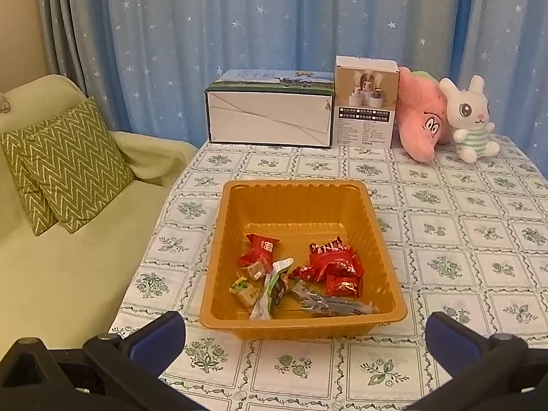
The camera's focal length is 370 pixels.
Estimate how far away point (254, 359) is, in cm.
39.4
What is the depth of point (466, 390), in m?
0.068
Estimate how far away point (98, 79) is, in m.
1.242
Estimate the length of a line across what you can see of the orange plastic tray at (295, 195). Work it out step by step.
Physical span ≈ 21.8 cm
Opposite edges: (208, 260), (390, 258)
Apparent span = √((390 - 208)² + (260 - 258)²) = 182 px
